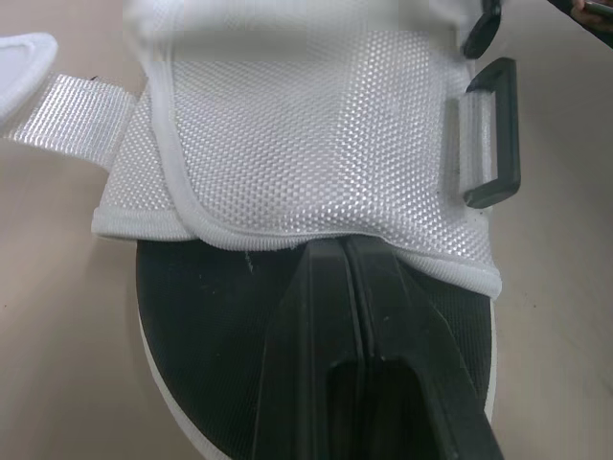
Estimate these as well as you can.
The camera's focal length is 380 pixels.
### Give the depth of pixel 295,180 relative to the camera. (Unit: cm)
9.1 cm.

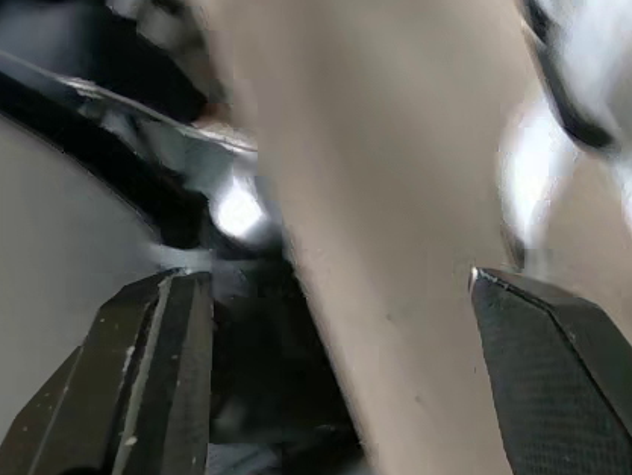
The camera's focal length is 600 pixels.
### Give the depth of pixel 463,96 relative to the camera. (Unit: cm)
22.0 cm.

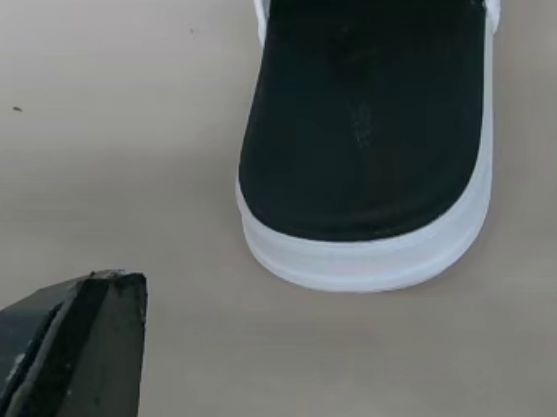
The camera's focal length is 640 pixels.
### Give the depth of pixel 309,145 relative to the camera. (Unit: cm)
19.7 cm.

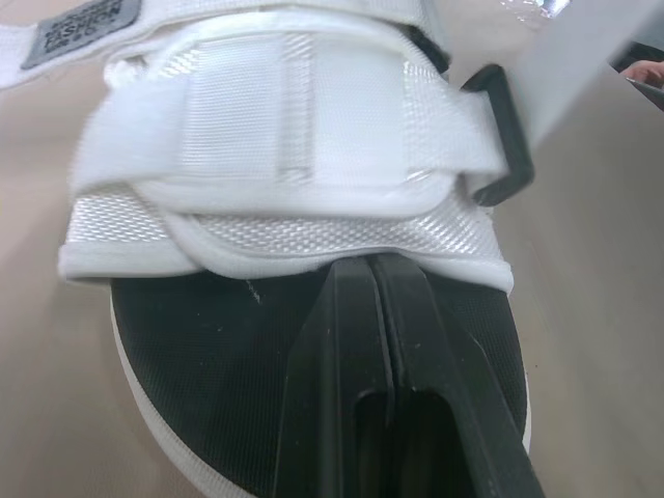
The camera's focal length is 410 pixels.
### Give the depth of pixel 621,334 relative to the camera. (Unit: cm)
11.8 cm.

